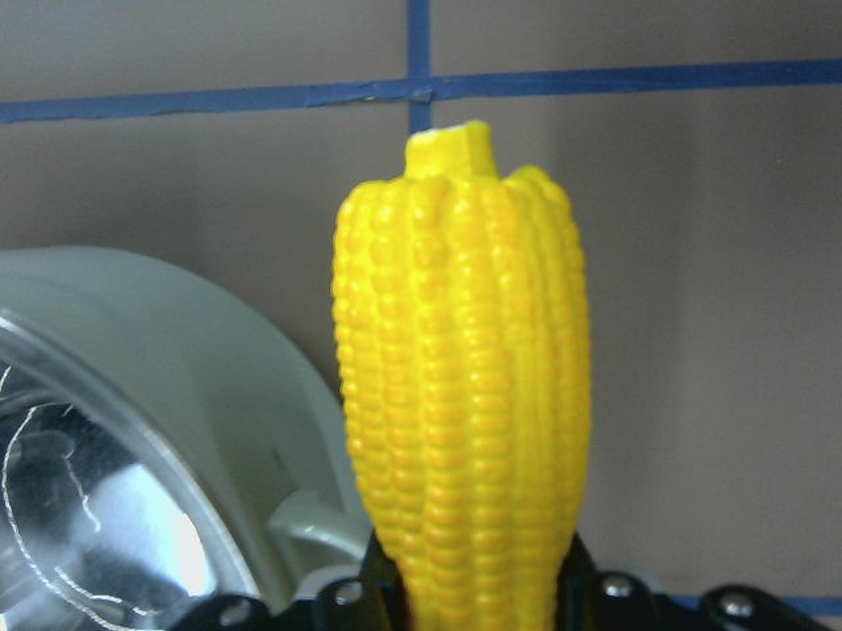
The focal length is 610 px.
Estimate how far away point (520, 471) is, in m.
0.115
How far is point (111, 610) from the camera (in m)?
0.270
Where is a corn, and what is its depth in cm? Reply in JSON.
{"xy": [461, 303], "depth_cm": 11.2}
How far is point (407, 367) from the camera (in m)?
0.114
